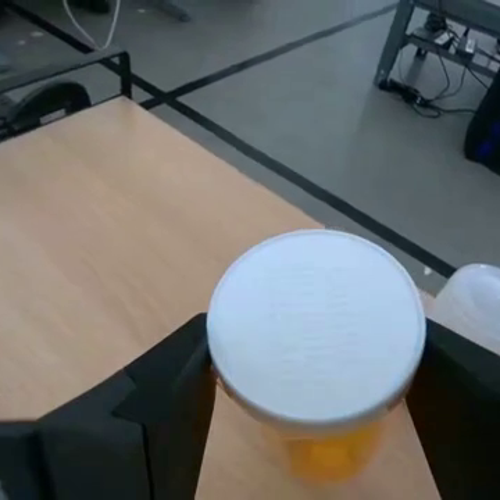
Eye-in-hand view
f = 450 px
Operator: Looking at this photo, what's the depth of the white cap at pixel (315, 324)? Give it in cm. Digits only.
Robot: 9.1
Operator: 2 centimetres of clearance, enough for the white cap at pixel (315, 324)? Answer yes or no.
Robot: no
